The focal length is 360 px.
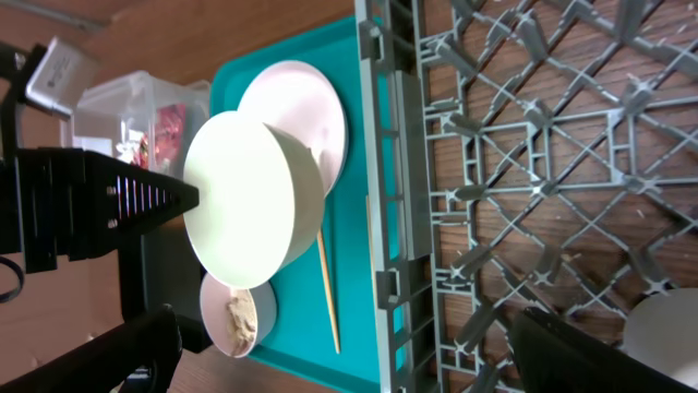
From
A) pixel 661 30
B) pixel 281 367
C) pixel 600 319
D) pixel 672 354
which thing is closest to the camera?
pixel 672 354

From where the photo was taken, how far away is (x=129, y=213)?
0.769ft

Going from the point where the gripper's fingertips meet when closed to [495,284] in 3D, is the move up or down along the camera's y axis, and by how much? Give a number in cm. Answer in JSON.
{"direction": "down", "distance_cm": 4.3}

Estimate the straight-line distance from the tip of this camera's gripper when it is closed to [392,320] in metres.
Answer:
0.187

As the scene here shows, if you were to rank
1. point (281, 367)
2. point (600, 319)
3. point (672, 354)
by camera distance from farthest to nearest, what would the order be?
point (281, 367) > point (600, 319) > point (672, 354)

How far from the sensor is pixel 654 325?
0.204m

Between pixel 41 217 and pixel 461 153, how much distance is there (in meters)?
0.305

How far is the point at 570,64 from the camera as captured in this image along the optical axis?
0.265 meters

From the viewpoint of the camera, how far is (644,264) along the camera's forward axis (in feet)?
0.784

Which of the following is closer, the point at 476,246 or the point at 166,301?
the point at 476,246

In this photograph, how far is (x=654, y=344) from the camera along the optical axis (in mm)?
191

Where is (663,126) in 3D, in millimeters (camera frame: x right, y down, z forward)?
(210, -46, 232)

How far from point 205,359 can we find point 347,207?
1.297 ft

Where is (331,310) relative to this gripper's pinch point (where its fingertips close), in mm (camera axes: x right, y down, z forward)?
(-17, 98, 311)

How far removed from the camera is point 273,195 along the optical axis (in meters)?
0.271

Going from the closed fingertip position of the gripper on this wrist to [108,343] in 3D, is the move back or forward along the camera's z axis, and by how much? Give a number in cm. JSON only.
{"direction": "back", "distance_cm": 2.5}

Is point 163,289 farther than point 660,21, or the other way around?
point 163,289

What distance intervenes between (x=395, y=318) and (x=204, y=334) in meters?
0.371

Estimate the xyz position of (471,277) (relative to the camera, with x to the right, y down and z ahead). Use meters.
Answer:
(0.110, 0.072, 0.308)

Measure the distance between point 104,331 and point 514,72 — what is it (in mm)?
954

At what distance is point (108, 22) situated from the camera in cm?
74.6

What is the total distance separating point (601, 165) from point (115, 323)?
3.007ft

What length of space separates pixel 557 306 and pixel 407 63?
245 mm

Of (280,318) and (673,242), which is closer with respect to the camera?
(673,242)

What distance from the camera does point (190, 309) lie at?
0.597m

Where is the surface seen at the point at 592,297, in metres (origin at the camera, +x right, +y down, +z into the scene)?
(0.182, 0.076, 0.258)

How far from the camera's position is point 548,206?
0.925 feet
